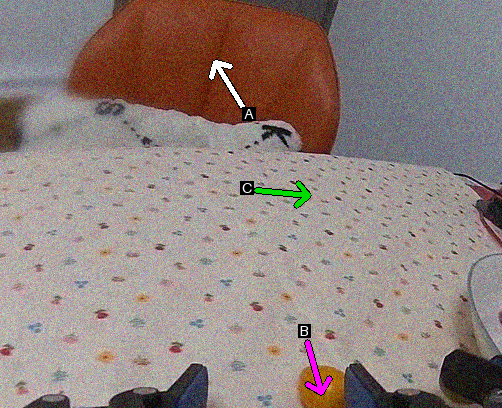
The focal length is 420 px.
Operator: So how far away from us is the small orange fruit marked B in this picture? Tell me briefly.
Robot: Estimated at 17.4 cm.
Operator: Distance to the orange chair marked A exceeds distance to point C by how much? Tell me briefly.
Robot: Roughly 35.1 cm.
